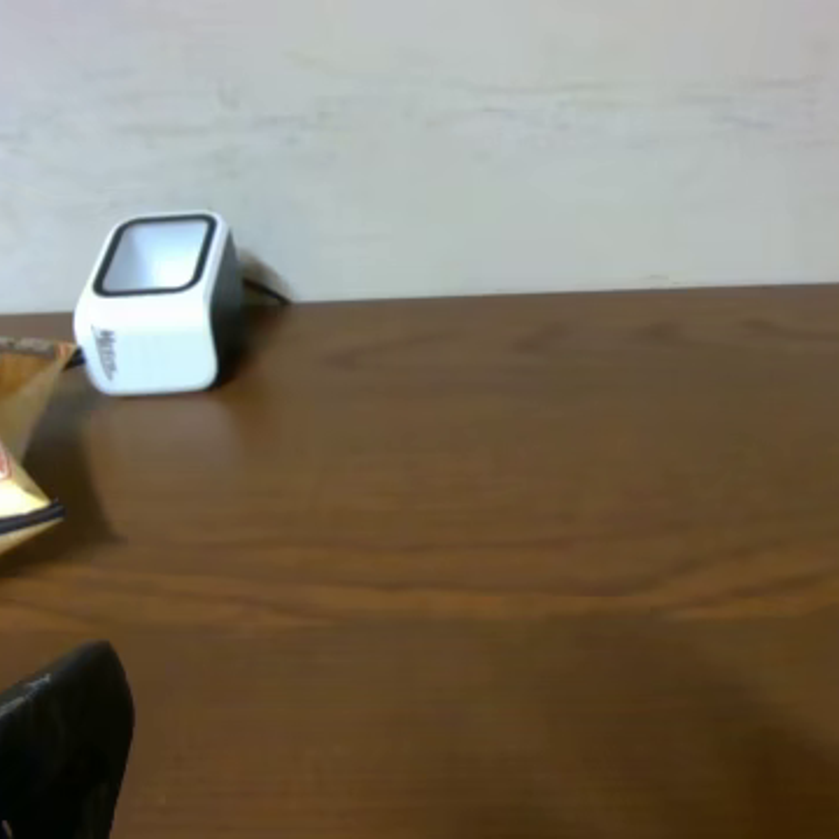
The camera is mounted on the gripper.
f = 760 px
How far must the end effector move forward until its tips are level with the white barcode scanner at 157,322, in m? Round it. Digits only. 0.38
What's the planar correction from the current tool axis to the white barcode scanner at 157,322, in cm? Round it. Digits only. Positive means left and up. 21, -7
